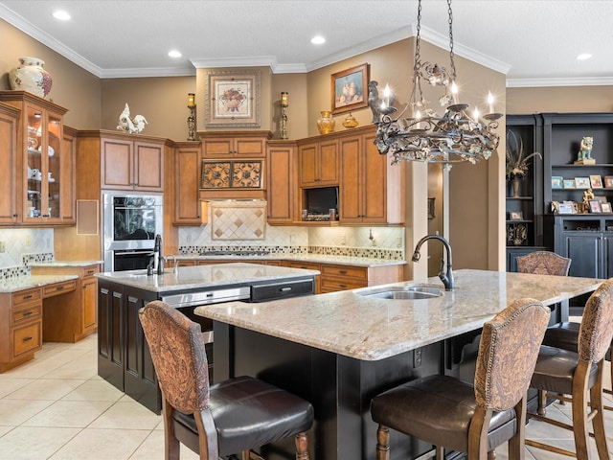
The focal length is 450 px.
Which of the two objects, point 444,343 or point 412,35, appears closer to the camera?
point 444,343

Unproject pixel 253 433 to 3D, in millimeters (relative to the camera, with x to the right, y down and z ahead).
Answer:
(-190, 729, 1626)

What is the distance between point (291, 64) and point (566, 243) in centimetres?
464

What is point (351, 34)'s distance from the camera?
17.9 ft

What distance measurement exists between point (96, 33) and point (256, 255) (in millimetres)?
3355

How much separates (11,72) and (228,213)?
10.2 feet

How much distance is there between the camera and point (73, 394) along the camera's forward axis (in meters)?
3.61

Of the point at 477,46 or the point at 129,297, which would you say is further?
the point at 477,46

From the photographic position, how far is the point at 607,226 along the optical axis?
21.4 feet

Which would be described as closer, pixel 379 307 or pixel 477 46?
pixel 379 307

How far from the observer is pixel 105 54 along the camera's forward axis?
6086 millimetres

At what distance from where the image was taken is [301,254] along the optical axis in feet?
21.4

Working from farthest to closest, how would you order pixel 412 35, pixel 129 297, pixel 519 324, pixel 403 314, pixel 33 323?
pixel 412 35 → pixel 33 323 → pixel 129 297 → pixel 403 314 → pixel 519 324

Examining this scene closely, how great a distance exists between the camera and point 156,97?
268 inches

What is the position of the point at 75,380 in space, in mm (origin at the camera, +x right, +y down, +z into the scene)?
(-1996, 1302, 3916)

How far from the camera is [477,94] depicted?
6004mm

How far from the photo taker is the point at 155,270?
12.7 feet

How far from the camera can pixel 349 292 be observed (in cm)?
284

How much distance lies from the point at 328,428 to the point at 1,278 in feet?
14.3

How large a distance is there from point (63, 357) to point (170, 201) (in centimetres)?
257

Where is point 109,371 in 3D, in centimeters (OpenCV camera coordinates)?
(-165, 118, 380)

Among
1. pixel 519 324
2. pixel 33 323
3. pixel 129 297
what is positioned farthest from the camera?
pixel 33 323

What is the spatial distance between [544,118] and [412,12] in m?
3.02
